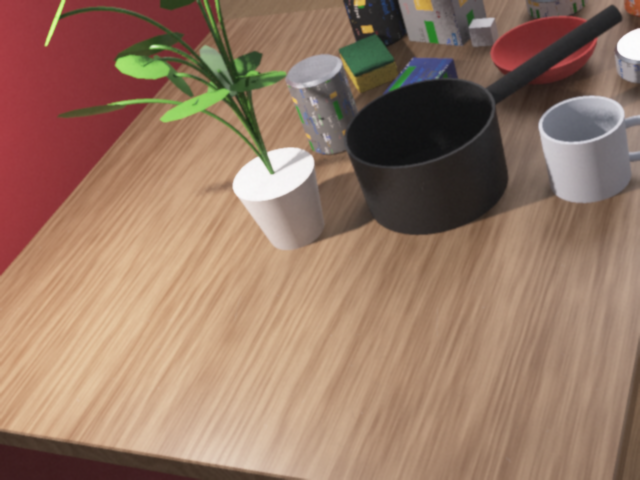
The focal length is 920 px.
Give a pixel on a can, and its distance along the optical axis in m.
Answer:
(322, 101), 1.131 m

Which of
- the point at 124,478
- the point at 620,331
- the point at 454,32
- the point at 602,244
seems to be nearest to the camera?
the point at 620,331

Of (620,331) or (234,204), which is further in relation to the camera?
(234,204)

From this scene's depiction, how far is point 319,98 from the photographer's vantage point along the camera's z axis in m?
1.129

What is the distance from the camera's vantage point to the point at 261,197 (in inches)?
39.43

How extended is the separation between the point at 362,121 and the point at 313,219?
0.425 feet

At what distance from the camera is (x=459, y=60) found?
50.04 inches

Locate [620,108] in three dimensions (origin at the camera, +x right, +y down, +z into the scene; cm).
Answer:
(30.9, -13.5, 94.1)

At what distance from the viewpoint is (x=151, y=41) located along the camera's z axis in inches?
37.14

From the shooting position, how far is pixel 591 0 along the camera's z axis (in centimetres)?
128.6

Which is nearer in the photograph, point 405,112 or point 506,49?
point 405,112

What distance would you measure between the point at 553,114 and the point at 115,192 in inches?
24.43

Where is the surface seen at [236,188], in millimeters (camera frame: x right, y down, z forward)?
(-94, -58, 1031)

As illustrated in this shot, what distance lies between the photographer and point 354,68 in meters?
1.277

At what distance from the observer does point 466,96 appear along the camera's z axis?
3.452 feet

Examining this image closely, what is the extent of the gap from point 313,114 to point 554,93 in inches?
11.83

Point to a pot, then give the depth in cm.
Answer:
[439, 131], 110.6 cm

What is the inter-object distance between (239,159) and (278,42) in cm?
32.8

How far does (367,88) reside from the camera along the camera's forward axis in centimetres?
128.1
